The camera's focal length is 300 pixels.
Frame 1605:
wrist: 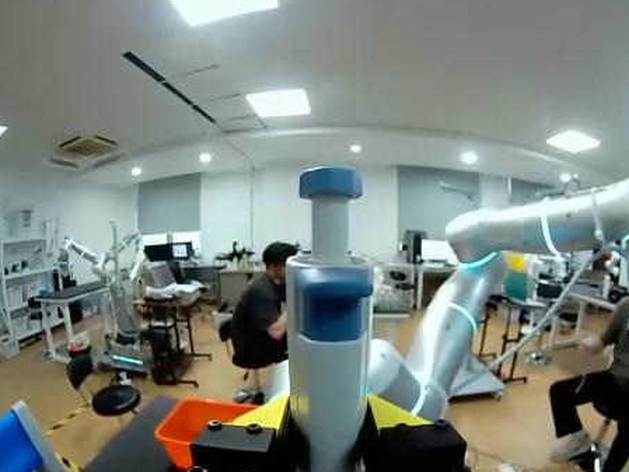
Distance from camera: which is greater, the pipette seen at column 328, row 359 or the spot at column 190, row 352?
The spot at column 190, row 352, by depth.
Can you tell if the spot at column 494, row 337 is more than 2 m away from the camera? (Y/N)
Y
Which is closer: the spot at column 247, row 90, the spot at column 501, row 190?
That's the spot at column 247, row 90.
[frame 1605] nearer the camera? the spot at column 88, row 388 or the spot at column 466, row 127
Closer: the spot at column 88, row 388
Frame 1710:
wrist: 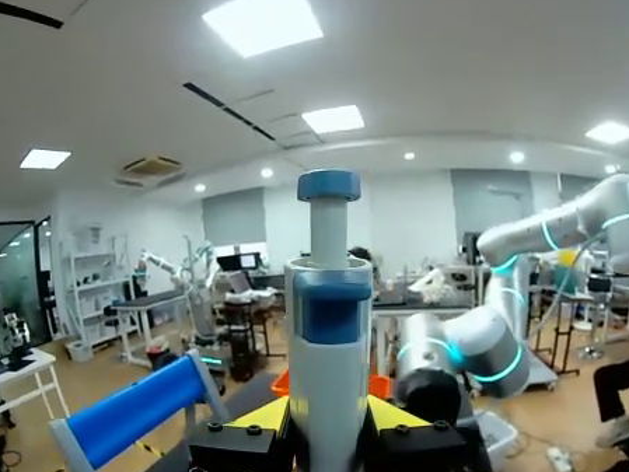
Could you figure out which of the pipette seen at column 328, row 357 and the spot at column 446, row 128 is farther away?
The spot at column 446, row 128 is the farther one.
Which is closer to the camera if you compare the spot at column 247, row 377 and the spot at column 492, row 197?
The spot at column 247, row 377, I think.
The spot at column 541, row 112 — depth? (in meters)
Close to 2.49 m.
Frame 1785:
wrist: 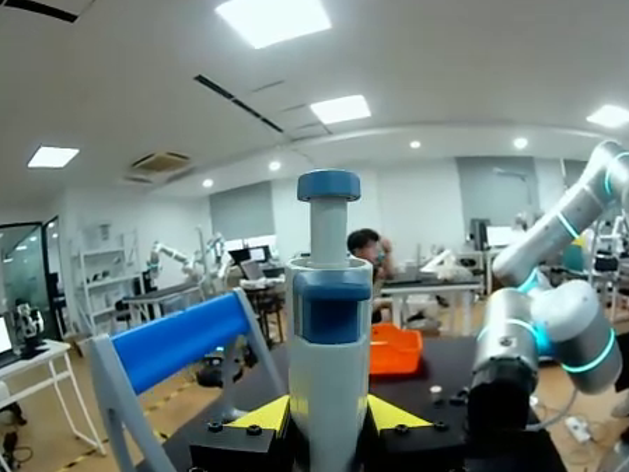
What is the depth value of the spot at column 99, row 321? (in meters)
3.53 m.
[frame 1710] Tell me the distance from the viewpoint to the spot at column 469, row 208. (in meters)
Around 5.06 m.
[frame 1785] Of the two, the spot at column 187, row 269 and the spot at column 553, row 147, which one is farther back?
The spot at column 553, row 147 is farther.
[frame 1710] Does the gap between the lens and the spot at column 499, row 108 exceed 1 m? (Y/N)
Y
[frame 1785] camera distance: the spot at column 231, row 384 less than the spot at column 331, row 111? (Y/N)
Y
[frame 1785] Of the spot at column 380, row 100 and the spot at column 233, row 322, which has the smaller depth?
Looks like the spot at column 233, row 322.
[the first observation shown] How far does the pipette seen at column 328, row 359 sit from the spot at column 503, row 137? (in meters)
I get 4.40 m.
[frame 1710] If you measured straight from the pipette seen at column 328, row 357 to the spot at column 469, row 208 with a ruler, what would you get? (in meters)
Close to 5.80 m.
